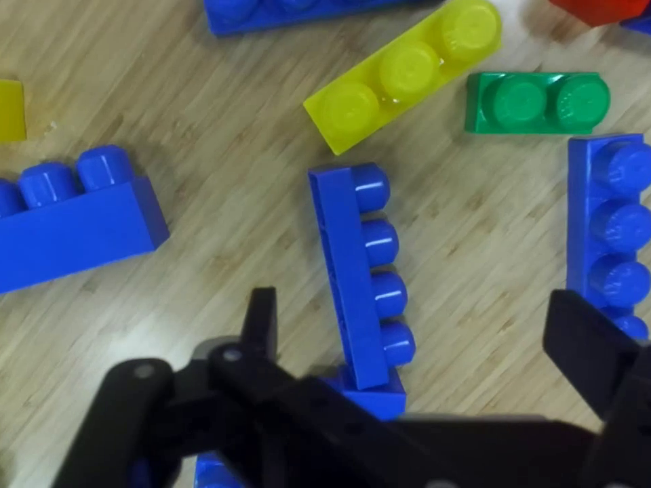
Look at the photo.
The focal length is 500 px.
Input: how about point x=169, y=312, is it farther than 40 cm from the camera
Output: No.
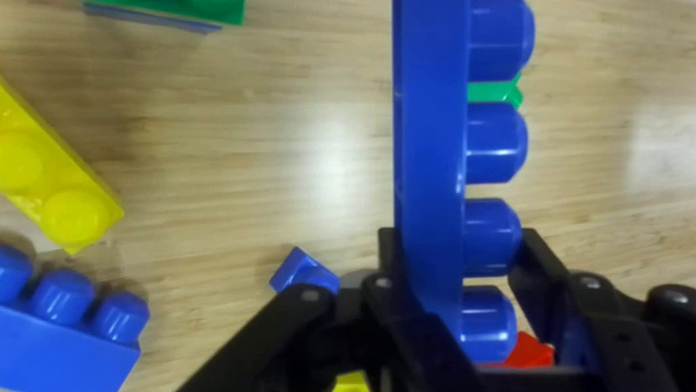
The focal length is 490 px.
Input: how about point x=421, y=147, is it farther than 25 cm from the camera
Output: No.
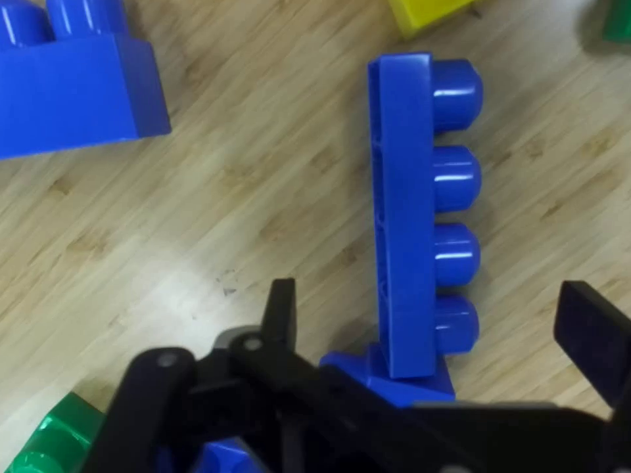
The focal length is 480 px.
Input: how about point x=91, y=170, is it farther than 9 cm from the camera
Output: Yes.
